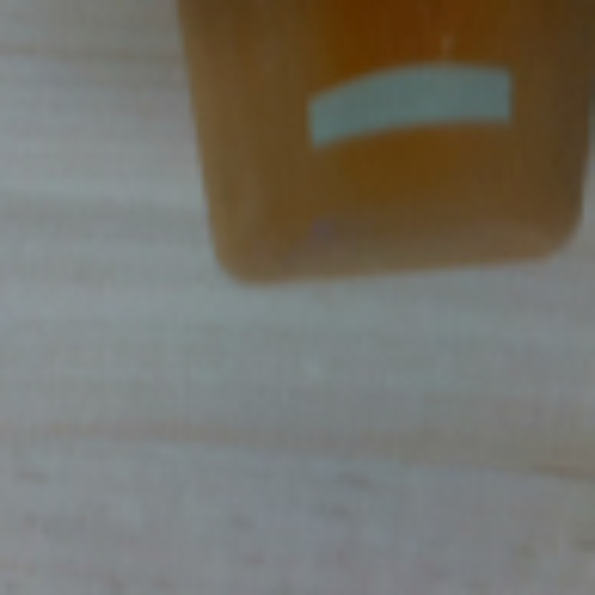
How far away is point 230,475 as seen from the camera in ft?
0.468

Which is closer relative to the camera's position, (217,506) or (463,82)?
(463,82)

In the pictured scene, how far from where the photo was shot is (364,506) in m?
0.144

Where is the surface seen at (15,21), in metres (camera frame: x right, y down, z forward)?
(-0.039, -0.029, 0.107)

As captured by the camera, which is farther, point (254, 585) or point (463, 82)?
point (254, 585)

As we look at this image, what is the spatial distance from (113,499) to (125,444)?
0.037 ft

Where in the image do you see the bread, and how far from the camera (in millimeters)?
(395, 76), 81 millimeters

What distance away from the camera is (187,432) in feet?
0.455

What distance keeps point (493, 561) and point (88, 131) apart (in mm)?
96

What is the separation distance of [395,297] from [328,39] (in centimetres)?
4.8

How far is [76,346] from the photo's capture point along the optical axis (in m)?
0.132

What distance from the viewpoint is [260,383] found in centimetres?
13.3

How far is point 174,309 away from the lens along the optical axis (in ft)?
0.417

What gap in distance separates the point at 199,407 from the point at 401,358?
0.120 feet

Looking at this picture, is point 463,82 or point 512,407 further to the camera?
point 512,407

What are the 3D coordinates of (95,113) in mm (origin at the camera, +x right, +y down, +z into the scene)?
(-30, -20, 112)

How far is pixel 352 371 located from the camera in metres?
0.130

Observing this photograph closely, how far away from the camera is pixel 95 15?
10.6 cm
